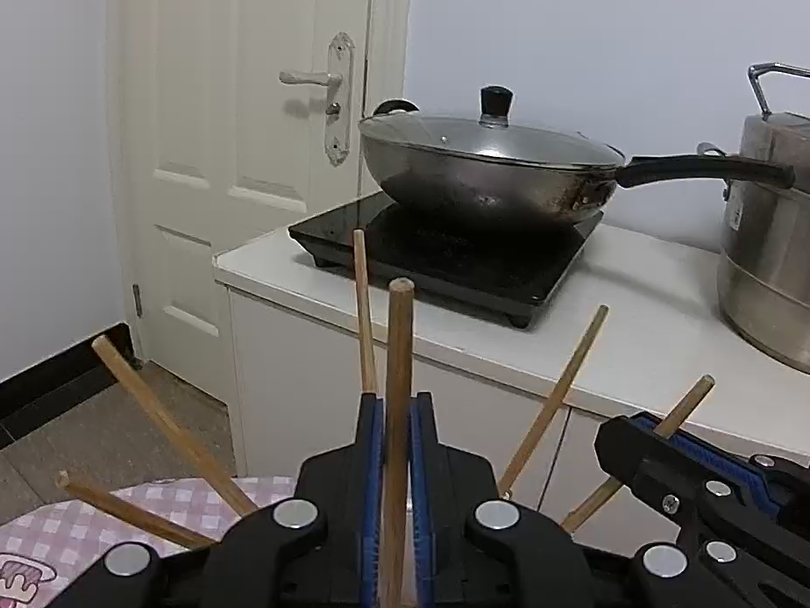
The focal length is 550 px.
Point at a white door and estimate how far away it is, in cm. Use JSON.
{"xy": [252, 23], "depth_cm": 104.6}
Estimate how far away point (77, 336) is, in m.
1.510
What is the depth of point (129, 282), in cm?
158.2
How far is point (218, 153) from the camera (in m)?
1.218
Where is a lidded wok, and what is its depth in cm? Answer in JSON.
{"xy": [489, 172], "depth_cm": 50.7}
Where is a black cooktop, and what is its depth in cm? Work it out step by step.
Position in the image: (445, 251)
Opposite edges: (290, 237), (566, 280)
Apparent span = √((566 − 290)² + (280 − 237)²) = 279 px
True span ≈ 28.2 cm
Distance = focal length × true span / apparent span = 550 × 28.2 / 279 = 55.6 cm
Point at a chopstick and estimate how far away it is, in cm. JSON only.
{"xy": [397, 365], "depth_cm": 11.7}
